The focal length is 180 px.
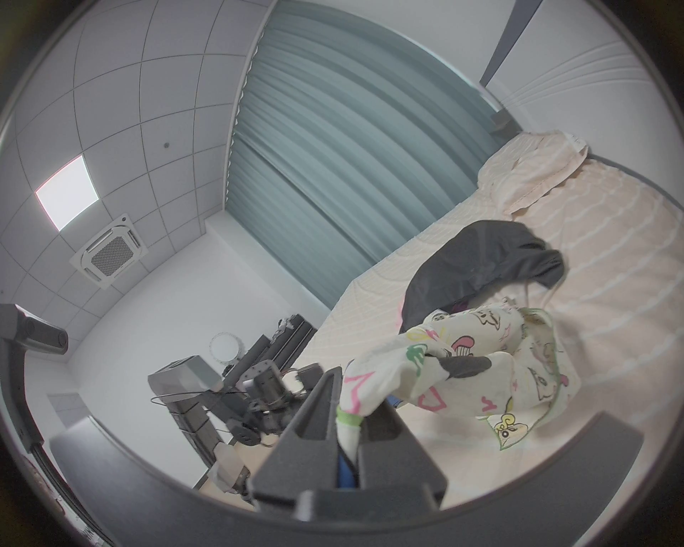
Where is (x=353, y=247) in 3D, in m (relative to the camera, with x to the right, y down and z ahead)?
(0.139, -0.299, 2.094)

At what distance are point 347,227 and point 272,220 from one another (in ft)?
4.065

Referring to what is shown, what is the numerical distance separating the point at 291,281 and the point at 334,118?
2.495 meters

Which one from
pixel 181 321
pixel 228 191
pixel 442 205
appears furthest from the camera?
pixel 228 191

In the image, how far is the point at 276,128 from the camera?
158.9cm

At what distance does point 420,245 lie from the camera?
1.082 metres

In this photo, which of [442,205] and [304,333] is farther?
[304,333]

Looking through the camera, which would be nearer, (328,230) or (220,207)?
(328,230)

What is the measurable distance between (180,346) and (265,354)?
142.1 centimetres

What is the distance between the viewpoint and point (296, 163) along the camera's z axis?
176.5 cm

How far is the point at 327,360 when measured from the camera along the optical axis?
934 millimetres

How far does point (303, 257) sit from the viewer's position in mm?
2680

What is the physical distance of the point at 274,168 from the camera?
195.5cm

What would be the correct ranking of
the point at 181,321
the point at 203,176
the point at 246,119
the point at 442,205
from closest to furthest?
the point at 442,205 < the point at 246,119 < the point at 203,176 < the point at 181,321

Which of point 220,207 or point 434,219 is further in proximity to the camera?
point 220,207

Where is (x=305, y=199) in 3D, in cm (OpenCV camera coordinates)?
(-41.1, -85.1, 201.9)

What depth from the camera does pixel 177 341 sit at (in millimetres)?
2178

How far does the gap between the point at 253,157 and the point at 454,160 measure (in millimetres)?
2246

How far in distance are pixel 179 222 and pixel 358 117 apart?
9.565 ft

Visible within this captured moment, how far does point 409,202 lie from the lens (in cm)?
147.7

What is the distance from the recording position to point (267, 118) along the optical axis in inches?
61.00

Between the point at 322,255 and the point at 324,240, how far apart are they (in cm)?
25.3

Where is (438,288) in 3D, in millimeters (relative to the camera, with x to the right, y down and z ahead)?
(275, 41, 484)
